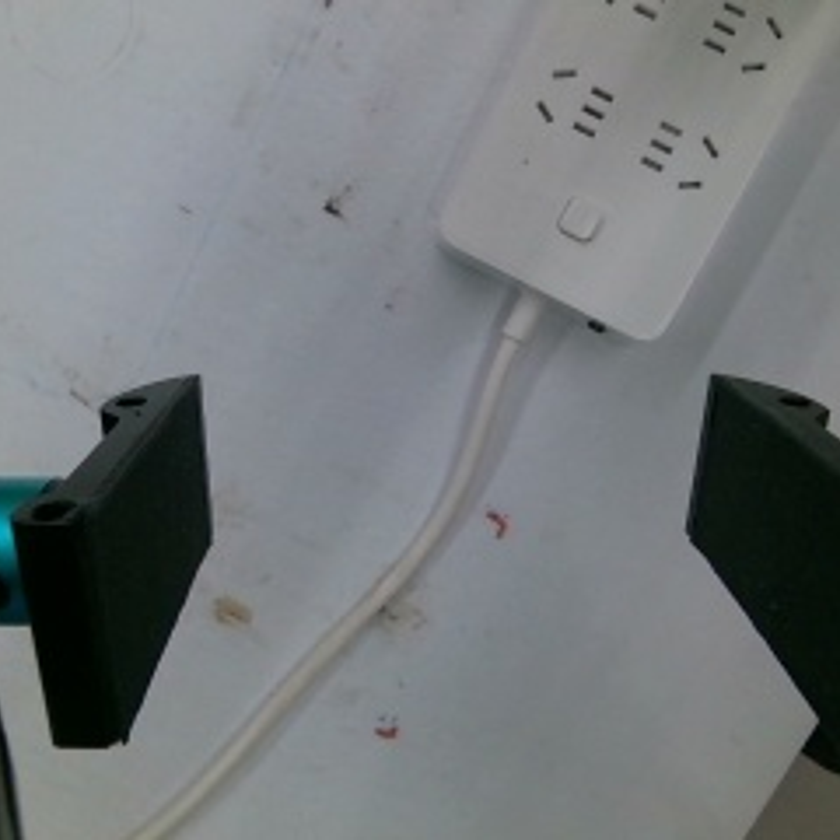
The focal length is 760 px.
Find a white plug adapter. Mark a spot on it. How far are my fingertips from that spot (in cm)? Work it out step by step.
Where the fingertips would meet: at (453, 433), depth ≈ 11.2 cm
White plug adapter: at (649, 89), depth ≈ 24.8 cm
Forward = object depth - fingertip depth = 24.8 - 11.2 = 13.6 cm
Right of the fingertips ≈ 7.6 cm
Down from the fingertips ≈ -11.0 cm
Total distance = √(forward² + right² + down²) = √(13.6² + 7.6² + (-11.0)²) = 19.1 cm
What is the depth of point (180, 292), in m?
0.30
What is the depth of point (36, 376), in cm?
30.4
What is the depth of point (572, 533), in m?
0.29
